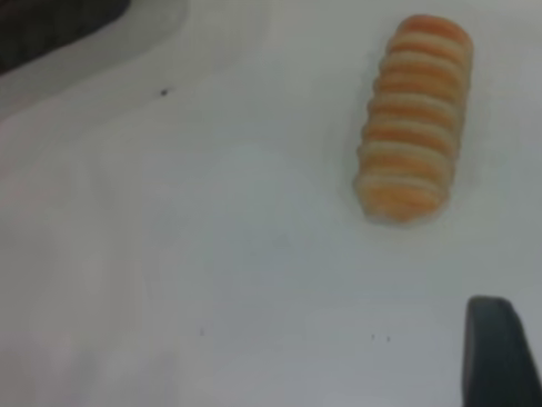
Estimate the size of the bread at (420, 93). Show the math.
True size ≈ 14.2 cm
Edges: (393, 222), (437, 17)
Size in pixels = √((437 − 393)² + (222 − 17)²) = 210 px
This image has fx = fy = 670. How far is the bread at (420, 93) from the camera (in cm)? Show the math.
Distance from the camera = focal length × true size ÷ size in pixels = 670 × 14.2 ÷ 210 = 45.3 cm
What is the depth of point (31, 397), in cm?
41.3
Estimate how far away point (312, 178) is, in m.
0.460
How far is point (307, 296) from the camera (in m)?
0.430
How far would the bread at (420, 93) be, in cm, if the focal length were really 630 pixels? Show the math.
Distance from the camera = focal length × true size ÷ size in pixels = 630 × 14.2 ÷ 210 = 42.6 cm
